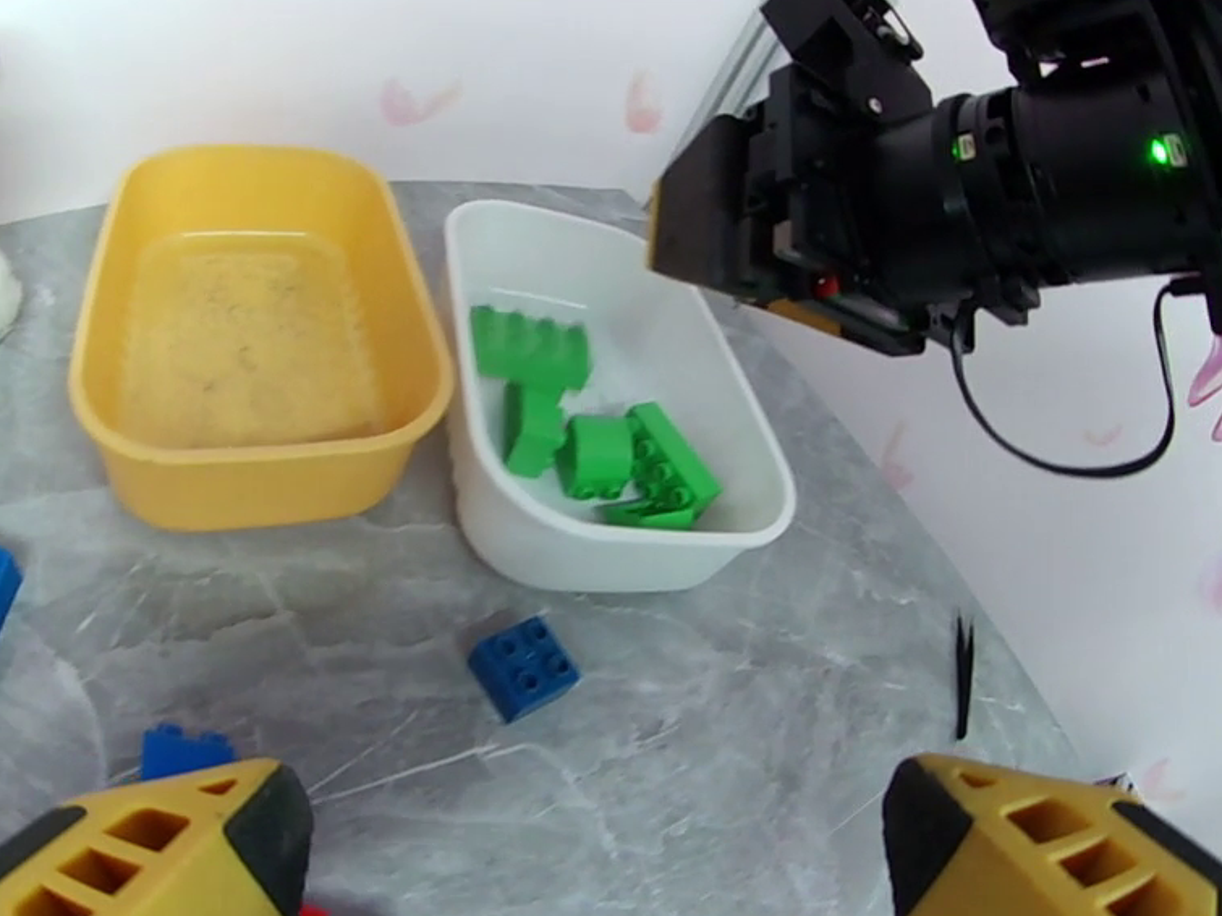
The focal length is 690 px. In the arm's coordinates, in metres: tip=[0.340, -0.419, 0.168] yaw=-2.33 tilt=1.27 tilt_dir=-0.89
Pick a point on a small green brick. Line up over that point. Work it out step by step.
Small green brick: at (541, 353)
Where the gripper would land: (417, 899)
Offset right in the image ≈ 0.015 m
Offset up in the image ≈ 0.257 m
Image right, in the arm's axes = (cos(yaw), sin(yaw)) = (cos(-2.33), sin(-2.33)) = (-0.688, -0.725)
Image up, in the arm's axes = (-sin(yaw), cos(yaw)) = (0.725, -0.688)
Move = offset right * image right + offset up * image up = 0.015 * (-0.688, -0.725) + 0.257 * (0.725, -0.688) = (0.176, -0.188) m
New position = tip + move = (0.340, -0.419) + (0.176, -0.188) = (0.516, -0.607) m
Length of the move = sqrt(0.176^2 + (-0.188)^2) = 0.258 m
Lined up before moving (within 0.02 m)? 0.258 >= 0.02, so no
